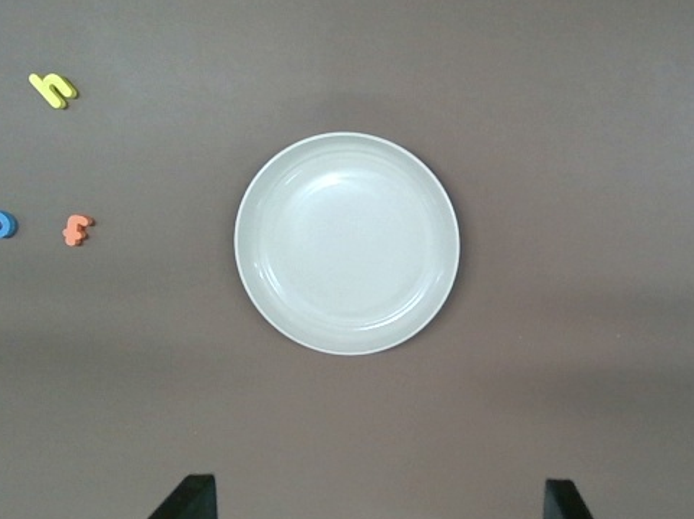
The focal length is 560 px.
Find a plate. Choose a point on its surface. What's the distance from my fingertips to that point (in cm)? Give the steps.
Where the fingertips would meet: pixel (385, 490), depth ≈ 16.4 cm
Plate: pixel (349, 234), depth ≈ 51.1 cm
Ahead = object depth - fingertip depth = 51.1 - 16.4 = 34.7 cm
Right of the fingertips ≈ -5.5 cm
Down from the fingertips ≈ -10.9 cm
Straight-line distance = √(ahead² + right² + down²) = √(34.7² + (-5.5)² + (-10.9)²) = 36.8 cm
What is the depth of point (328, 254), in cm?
51.5
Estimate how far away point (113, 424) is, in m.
0.559
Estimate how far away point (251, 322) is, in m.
0.534
